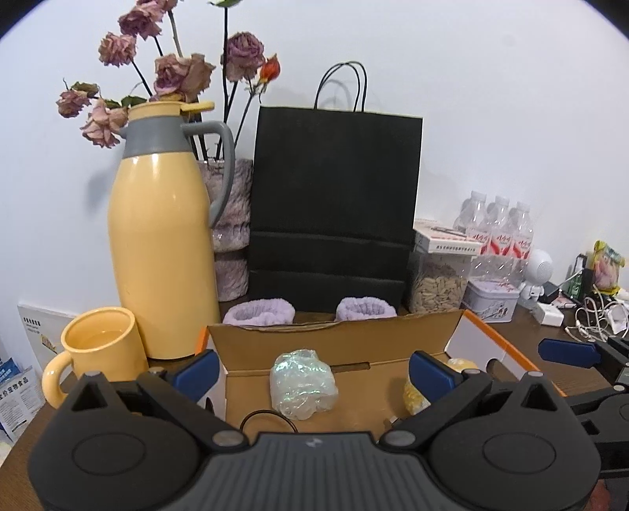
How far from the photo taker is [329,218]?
17.31 inches

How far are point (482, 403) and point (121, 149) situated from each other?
712mm

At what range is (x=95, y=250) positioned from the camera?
1.881 feet

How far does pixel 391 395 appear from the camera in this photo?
12.03 inches

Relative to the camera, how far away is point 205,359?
127mm

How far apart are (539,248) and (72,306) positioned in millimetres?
1276

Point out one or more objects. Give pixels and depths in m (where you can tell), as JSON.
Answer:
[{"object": "open cardboard box", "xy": [334, 338], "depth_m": 0.328}, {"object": "yellow mug", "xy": [100, 350], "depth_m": 0.224}, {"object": "plush", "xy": [417, 393]}, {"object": "black paper bag", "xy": [334, 197], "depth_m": 0.428}, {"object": "yellow thermos", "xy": [165, 252], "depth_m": 0.292}]

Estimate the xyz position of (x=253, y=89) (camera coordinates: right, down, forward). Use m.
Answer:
(-0.070, -0.220, 0.273)

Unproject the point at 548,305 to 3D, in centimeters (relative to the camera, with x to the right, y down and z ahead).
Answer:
(50.7, 4.8, 48.3)

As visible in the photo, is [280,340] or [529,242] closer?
[280,340]

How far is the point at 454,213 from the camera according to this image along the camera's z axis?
537 mm

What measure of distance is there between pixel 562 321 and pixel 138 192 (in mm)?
783

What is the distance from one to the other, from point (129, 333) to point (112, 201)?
0.504ft

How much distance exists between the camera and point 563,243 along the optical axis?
543 millimetres

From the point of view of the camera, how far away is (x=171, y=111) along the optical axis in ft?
0.846

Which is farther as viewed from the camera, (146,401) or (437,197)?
(437,197)

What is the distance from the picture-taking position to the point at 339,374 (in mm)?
337

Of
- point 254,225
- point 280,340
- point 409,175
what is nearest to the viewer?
point 280,340
